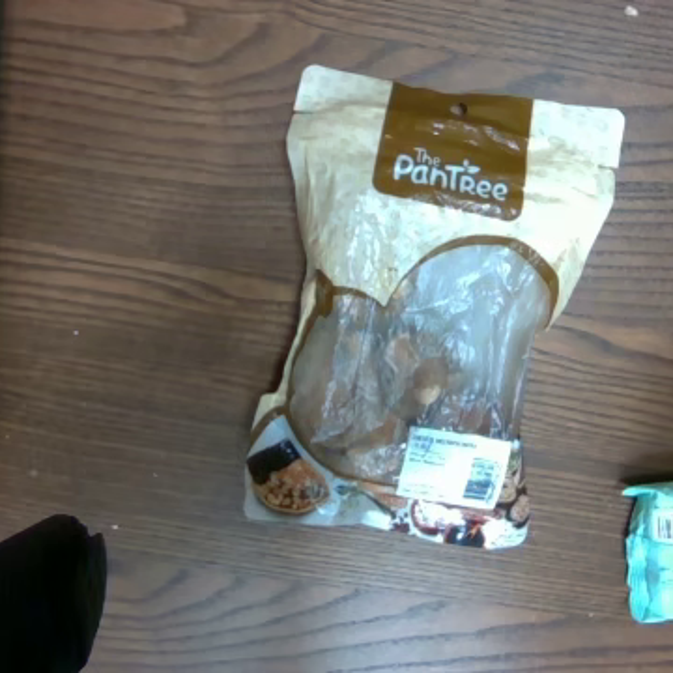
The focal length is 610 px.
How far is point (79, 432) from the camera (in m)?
0.317
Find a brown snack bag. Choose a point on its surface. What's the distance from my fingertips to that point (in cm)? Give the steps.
Where the fingertips would meet: pixel (385, 554), depth ≈ 9.5 cm
Brown snack bag: pixel (453, 184), depth ≈ 27.9 cm
Ahead = object depth - fingertip depth = 27.9 - 9.5 = 18.4 cm
Right of the fingertips ≈ 2.9 cm
Down from the fingertips ≈ -10.5 cm
Distance = sqrt(ahead^2 + right^2 + down^2) = sqrt(18.4^2 + 2.9^2 + (-10.5)^2) = 21.4 cm
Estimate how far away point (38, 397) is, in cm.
31.4
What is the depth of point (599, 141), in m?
0.296
